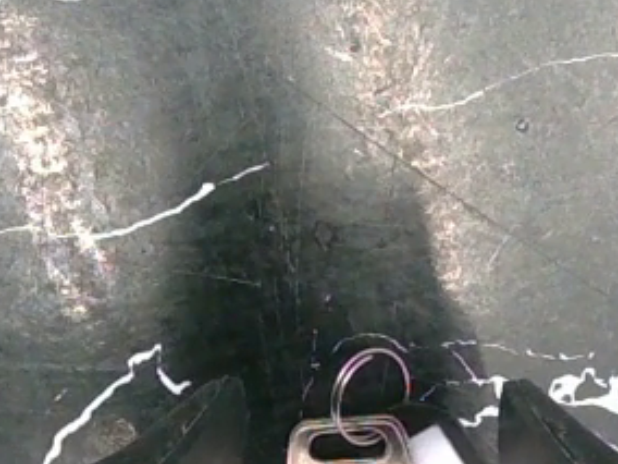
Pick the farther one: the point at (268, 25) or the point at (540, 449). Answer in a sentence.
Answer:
The farther one is the point at (268, 25).
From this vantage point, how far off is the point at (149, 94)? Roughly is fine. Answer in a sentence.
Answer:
Its depth is about 0.16 m.
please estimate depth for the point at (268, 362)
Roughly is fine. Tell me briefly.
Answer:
Close to 0.16 m.
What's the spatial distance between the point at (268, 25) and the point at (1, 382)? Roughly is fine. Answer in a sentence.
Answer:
The distance is about 0.08 m.
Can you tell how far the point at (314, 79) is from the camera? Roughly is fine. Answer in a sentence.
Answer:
It's 0.16 m away.
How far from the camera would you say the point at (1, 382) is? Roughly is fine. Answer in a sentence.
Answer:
Its depth is about 0.16 m.
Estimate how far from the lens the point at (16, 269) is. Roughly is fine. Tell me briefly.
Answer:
0.16 m or so.
